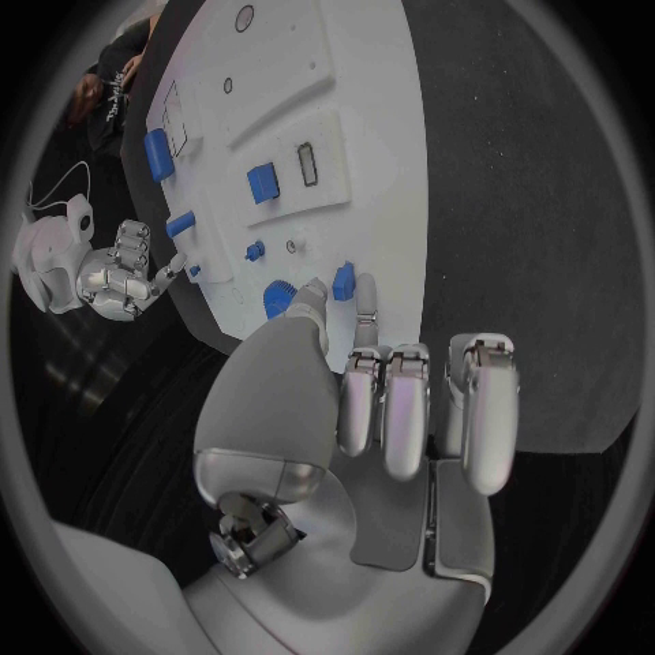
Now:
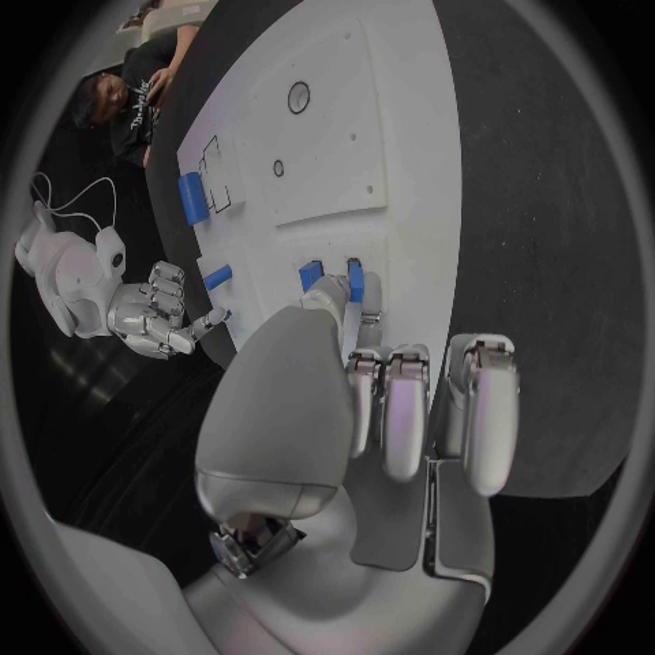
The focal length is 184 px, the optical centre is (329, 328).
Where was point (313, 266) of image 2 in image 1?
[262, 168]
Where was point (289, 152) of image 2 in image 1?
[238, 67]
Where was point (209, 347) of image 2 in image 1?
[192, 324]
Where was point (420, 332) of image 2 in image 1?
[394, 219]
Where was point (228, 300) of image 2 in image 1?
[194, 251]
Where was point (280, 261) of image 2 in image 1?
[235, 181]
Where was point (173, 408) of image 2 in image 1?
[166, 399]
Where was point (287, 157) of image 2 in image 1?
[235, 73]
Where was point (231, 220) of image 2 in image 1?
[192, 163]
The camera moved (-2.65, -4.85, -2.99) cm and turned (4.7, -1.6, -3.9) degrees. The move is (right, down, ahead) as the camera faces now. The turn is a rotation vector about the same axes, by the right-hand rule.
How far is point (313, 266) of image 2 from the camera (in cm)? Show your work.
Match in image 1: (262, 168)
Lens distortion: too large to triangulate
Estimated depth ≈ 14.8 cm
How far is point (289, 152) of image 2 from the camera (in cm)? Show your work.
Match in image 1: (238, 67)
Lens distortion: too large to triangulate
Estimated depth ≈ 12.2 cm
